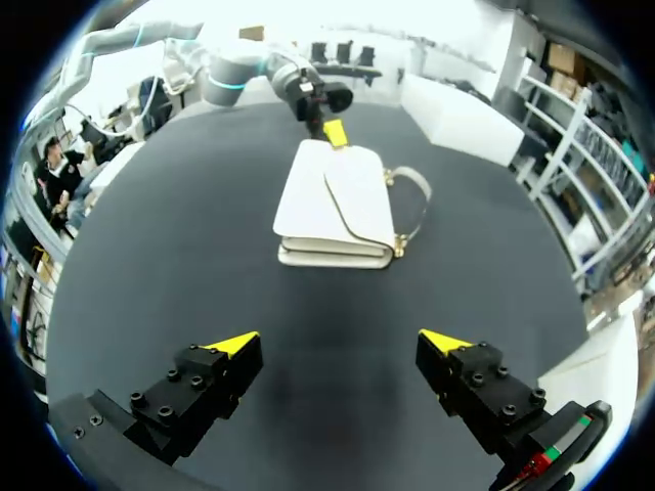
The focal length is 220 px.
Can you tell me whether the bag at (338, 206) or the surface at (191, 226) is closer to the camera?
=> bag at (338, 206)
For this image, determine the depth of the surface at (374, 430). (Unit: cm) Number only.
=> 16.1
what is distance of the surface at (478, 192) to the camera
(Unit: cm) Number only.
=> 39.3
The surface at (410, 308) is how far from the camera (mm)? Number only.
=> 239
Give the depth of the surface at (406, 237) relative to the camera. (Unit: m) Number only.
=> 0.293
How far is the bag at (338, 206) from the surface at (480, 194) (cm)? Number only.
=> 35.8
